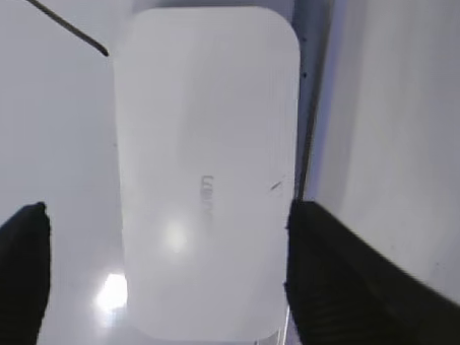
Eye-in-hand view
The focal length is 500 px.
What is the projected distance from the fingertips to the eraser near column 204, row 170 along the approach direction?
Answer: 0.056 metres
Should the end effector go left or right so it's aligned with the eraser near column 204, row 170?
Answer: Right
